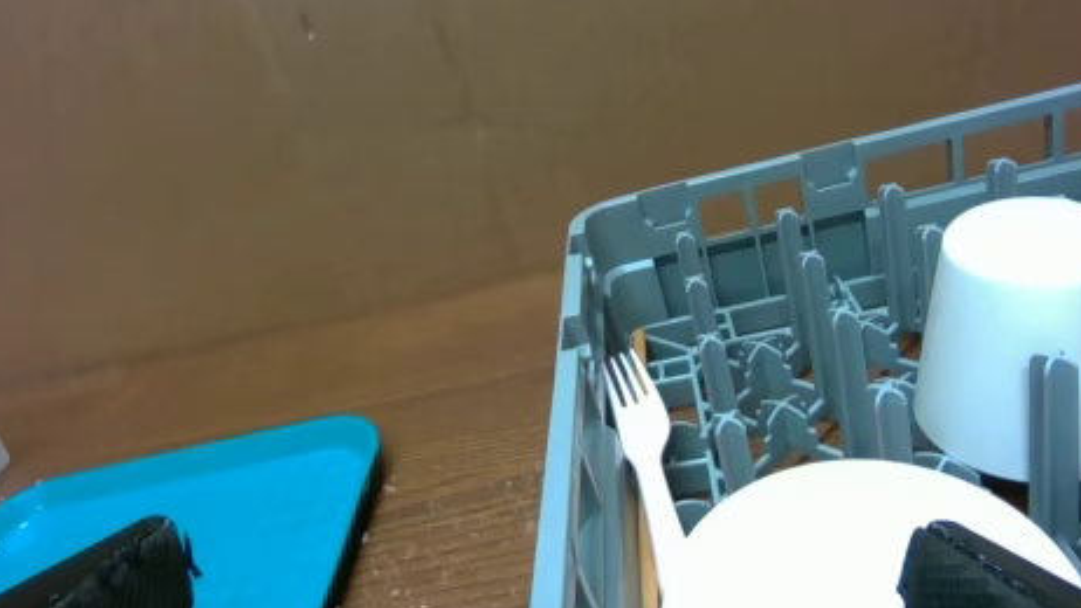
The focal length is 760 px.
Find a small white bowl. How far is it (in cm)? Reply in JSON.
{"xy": [1033, 286], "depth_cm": 26.9}
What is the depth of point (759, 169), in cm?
43.8
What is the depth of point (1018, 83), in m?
0.539
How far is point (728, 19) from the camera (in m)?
0.542
